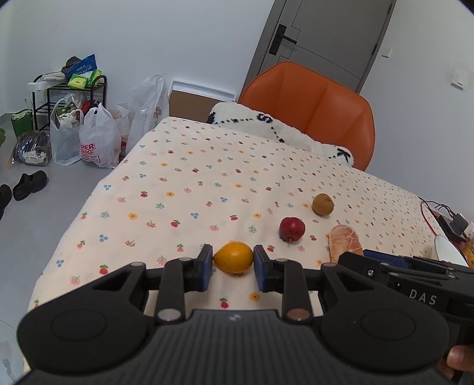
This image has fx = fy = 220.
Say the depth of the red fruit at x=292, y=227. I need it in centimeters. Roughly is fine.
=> Estimated at 20 centimeters.
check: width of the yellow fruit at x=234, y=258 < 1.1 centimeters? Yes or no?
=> No
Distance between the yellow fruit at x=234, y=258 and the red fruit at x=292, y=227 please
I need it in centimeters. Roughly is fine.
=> ~7 centimeters
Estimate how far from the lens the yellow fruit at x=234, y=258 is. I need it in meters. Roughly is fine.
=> I'd say 0.15 meters.
